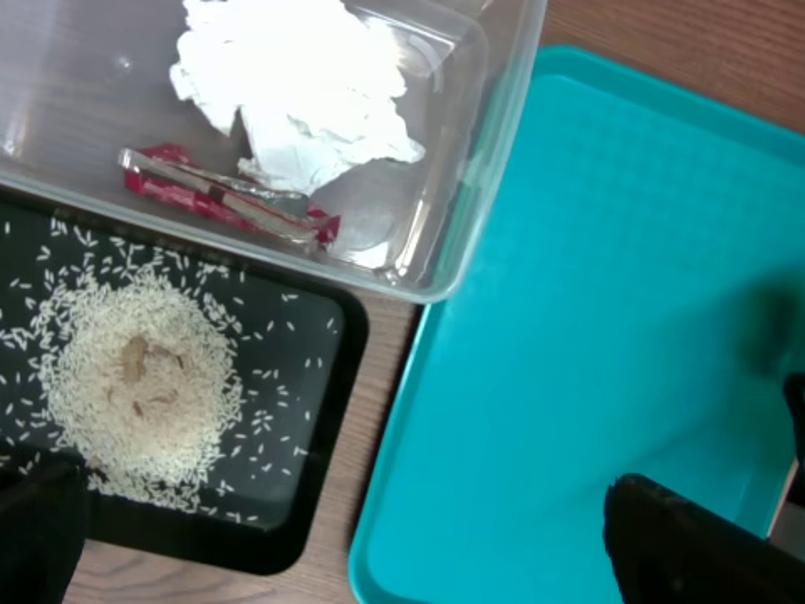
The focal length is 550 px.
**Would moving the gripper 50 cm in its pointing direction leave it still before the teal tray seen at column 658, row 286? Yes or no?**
No

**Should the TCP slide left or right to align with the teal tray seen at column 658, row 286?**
Right

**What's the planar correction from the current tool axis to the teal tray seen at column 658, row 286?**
Right by 22.5 cm, then down by 9.0 cm

